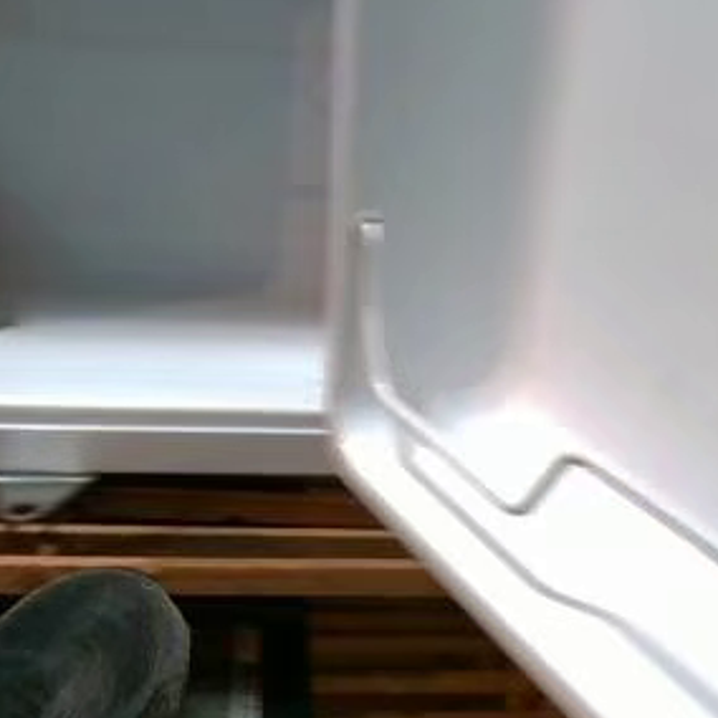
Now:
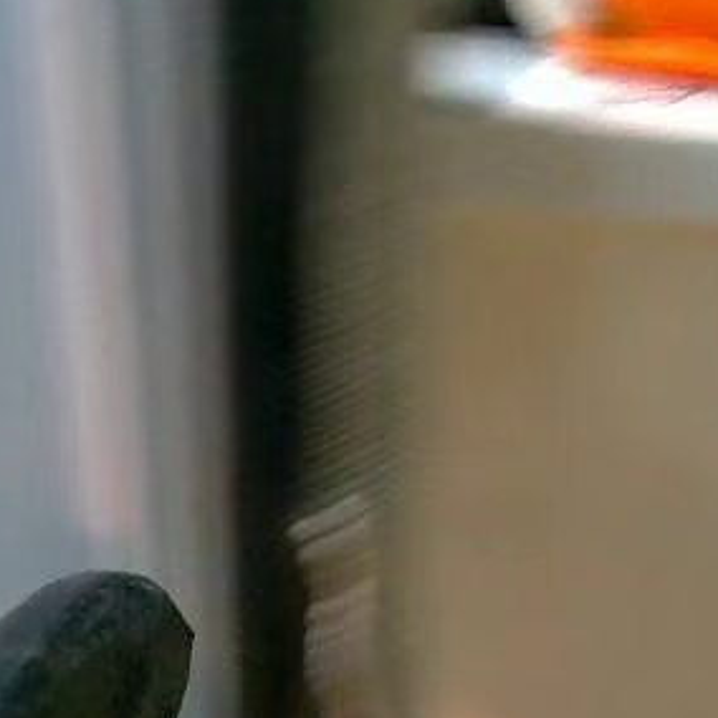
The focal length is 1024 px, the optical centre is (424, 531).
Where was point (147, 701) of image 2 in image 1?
on the gripper
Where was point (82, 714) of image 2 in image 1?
on the gripper
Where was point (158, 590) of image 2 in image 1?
on the gripper
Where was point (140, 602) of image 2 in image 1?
on the gripper
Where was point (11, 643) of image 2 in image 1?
on the gripper
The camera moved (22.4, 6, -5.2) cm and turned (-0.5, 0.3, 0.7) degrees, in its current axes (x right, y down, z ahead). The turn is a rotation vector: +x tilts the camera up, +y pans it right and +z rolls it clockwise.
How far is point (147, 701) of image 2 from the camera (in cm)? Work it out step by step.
Match in image 1: it moves with the camera, so can't triangulate
Depth: about 9.3 cm
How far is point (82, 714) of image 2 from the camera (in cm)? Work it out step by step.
Match in image 1: it moves with the camera, so can't triangulate
Depth: about 7.8 cm
